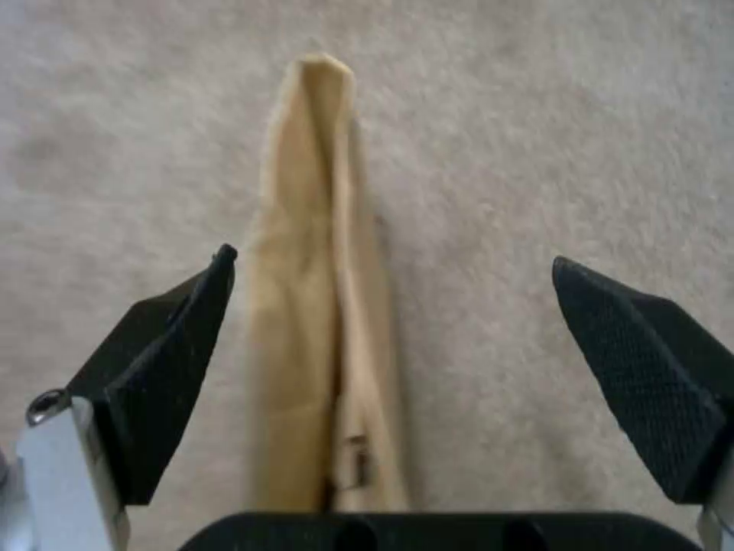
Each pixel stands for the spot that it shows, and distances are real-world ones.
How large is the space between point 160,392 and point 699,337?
121mm

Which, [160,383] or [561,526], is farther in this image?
[160,383]

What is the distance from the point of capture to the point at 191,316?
9.3 cm

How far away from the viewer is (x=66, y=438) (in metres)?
0.062

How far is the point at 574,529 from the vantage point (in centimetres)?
5.0

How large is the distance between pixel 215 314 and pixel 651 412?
113 millimetres

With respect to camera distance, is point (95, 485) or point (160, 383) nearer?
point (95, 485)

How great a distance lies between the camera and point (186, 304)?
0.093m

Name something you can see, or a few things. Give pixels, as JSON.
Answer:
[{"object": "tan strip", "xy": [321, 306]}]

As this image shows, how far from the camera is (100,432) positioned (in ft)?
0.226

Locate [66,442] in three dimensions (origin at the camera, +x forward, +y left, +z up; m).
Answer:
(0.062, 0.051, -0.021)

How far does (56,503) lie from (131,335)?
1.22 inches

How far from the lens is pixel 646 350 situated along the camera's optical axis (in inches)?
3.34

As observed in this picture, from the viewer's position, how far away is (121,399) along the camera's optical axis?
0.070m

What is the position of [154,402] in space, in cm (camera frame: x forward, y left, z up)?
(7.9, 4.6, -2.0)

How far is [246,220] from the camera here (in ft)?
0.786

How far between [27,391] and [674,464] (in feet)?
0.832
